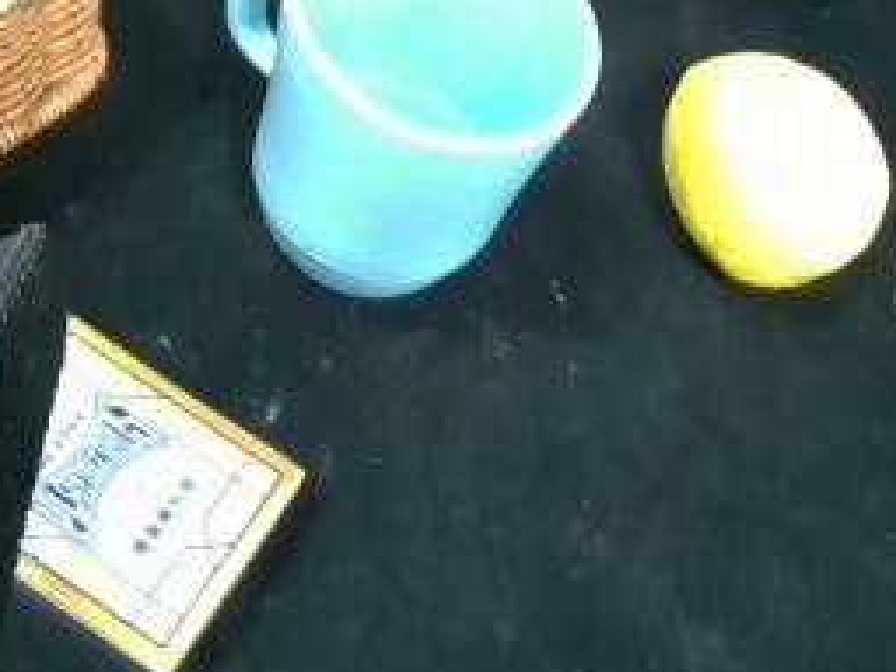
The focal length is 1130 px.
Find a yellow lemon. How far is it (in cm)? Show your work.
Location: (778, 169)
Endpoints: (777, 54), (777, 288)
Apparent size = 288 - 54 = 234 px
Real size ≈ 7.4 cm
Distance = focal length * real size / apparent size = 1130 * 7.4 / 234 = 35.7 cm
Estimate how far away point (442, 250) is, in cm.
31.4
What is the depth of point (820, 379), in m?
0.364
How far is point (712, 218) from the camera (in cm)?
35.7
